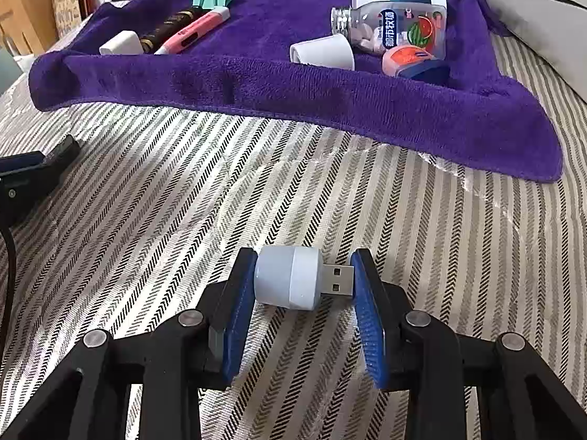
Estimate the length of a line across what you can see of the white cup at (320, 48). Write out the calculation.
Real span ≈ 3.5 cm
Edges: (291, 45), (352, 53)
Span in pixels = √((352 - 291)² + (53 - 45)²) = 62 px
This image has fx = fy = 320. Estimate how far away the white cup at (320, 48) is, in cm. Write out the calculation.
Distance = focal length × real span / span in pixels = 320 × 3.5 / 62 = 18.1 cm
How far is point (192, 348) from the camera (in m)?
0.068
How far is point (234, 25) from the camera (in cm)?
25.6
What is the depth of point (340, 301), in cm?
11.9
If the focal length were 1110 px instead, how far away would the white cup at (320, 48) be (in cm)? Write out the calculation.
Distance = focal length × real span / span in pixels = 1110 × 3.5 / 62 = 62.7 cm
